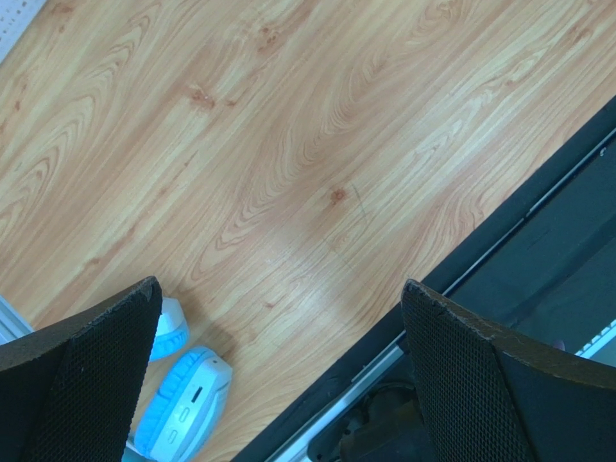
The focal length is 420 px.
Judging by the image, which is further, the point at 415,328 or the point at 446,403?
the point at 415,328

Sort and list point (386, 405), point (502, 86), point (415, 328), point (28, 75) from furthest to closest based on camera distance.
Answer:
point (28, 75)
point (502, 86)
point (386, 405)
point (415, 328)

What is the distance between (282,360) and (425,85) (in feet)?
1.005

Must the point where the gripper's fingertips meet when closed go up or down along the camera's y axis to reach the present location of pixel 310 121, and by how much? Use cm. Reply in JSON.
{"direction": "up", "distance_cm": 12.8}

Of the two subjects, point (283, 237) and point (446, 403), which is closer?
point (446, 403)

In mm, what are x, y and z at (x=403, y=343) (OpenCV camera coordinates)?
(94, 112, 418)

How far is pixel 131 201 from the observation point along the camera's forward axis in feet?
1.418

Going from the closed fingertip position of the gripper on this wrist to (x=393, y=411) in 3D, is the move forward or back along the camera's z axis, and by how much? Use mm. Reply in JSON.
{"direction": "forward", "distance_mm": 162}

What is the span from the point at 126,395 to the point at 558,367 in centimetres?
10.4

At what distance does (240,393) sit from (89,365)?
37.6 centimetres

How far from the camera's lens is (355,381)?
429 millimetres

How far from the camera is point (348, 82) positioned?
40.5 centimetres

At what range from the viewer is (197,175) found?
1.391 feet

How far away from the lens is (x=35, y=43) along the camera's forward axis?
0.429 meters

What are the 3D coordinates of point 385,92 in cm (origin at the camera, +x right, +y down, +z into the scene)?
(7.3, -13.2, 40.3)

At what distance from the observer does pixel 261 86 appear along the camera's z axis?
41.2 centimetres

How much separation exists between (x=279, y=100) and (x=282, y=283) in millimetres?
183

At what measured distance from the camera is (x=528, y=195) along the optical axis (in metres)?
0.400

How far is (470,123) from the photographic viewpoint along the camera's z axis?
0.398 m

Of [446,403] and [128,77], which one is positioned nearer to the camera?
[446,403]

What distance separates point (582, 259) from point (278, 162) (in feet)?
0.975

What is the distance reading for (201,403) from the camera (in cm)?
35.5

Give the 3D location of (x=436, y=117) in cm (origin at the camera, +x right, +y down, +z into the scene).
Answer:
(12.0, -10.6, 40.0)

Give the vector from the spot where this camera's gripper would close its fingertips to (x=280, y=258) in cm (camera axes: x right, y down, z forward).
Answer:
(-1.8, 0.8, 27.4)

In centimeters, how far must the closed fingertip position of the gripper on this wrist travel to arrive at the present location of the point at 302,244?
27.1

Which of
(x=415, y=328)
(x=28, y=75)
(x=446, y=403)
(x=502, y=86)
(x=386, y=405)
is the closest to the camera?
(x=446, y=403)

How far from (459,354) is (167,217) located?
379 millimetres
